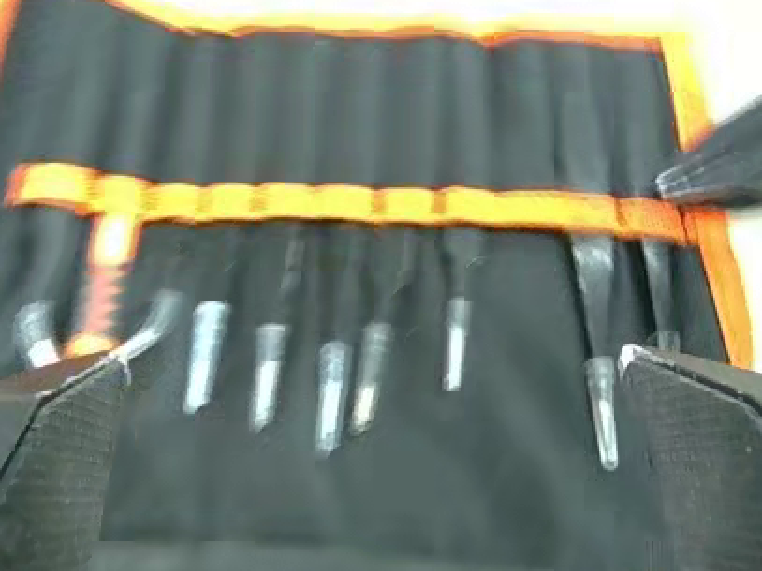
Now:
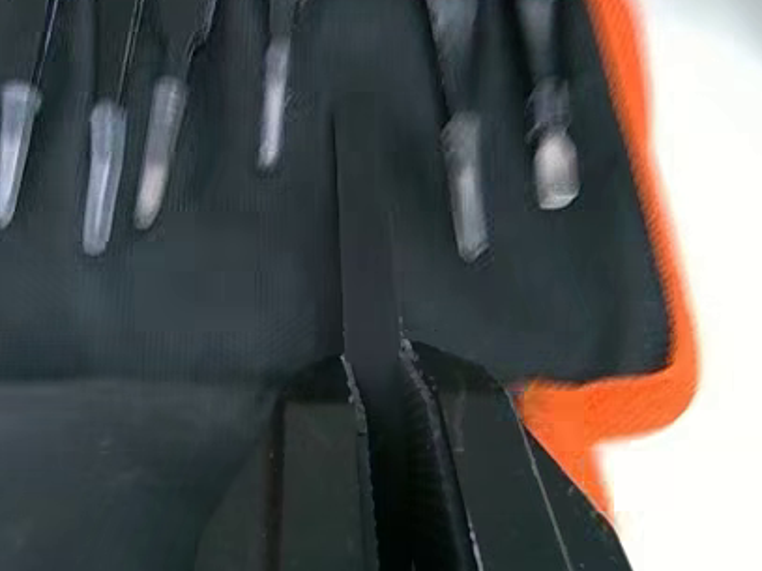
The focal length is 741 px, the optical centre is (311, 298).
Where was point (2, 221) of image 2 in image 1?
[260, 425]
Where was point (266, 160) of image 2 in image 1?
[450, 386]
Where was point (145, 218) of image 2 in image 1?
[359, 425]
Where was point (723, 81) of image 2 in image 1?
out of view
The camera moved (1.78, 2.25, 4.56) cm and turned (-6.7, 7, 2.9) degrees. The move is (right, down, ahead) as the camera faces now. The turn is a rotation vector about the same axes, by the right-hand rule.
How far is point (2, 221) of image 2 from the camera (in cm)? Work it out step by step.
Same point in image 1: (260, 425)
Lens distortion: small
With the camera's turn undone = (260, 425) rotated by (6.7, -7, -2.9) degrees = (173, 343)
Disparity in x = 173 - 2 = 171 px
Pixels from centre = 173 - 311 = -138 px
Depth = (focal length * move right - pixels from centre * move ahead) / disparity = (741 * 1.78 - (-138) * 4.56) / 171 = (1318.98 - (-629.28)) / 171 = 1948.26 / 171 = 11.4 cm
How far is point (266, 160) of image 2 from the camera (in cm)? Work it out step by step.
Same point in image 1: (450, 386)
Lens distortion: small
With the camera's turn undone = (450, 386) rotated by (6.7, -7, -2.9) degrees = (359, 293)
Disparity in y = 293 - 160 = 133 px
Pixels from centre = 293 - 298 = -5 px
Depth = (focal length * move down - pixels from centre * move ahead) / disparity = (741 * 2.25 - (-5) * 4.56) / 133 = (1667.25 - (-22.8)) / 133 = 1690.05 / 133 = 12.7 cm
